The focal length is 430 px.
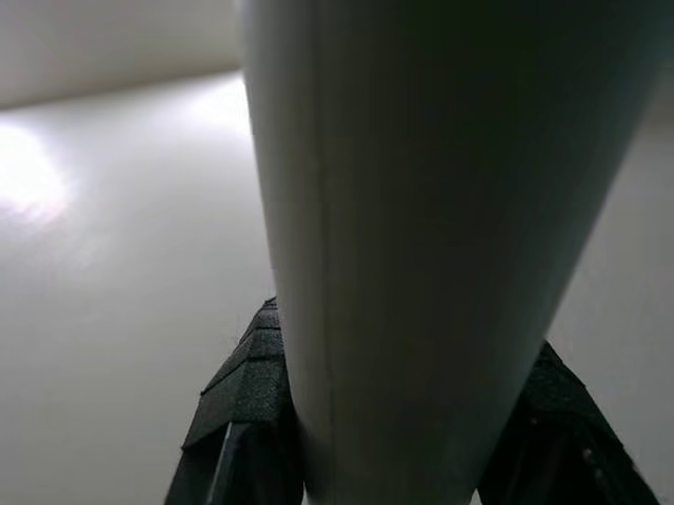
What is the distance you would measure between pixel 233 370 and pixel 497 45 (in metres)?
0.06

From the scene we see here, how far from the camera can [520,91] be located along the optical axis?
42 millimetres

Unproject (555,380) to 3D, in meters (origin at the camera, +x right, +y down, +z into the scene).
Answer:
(0.034, 0.021, 0.066)

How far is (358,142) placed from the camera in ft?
0.15

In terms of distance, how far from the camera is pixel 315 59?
0.04 meters

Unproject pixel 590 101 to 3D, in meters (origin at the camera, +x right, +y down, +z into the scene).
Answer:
(0.026, -0.015, 0.044)

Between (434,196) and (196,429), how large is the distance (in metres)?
0.05

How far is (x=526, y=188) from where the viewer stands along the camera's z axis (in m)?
0.05

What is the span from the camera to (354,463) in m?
0.06

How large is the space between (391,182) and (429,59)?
0.50 inches

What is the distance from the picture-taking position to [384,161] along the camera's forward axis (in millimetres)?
45

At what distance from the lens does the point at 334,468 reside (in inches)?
2.50

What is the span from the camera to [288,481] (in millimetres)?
64

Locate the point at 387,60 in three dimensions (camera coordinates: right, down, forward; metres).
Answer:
(0.005, -0.018, 0.040)

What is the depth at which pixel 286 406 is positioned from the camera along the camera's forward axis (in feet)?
0.20

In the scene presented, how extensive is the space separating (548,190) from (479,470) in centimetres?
4.4

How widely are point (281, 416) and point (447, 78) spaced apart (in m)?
0.05

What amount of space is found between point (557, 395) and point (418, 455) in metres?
0.02
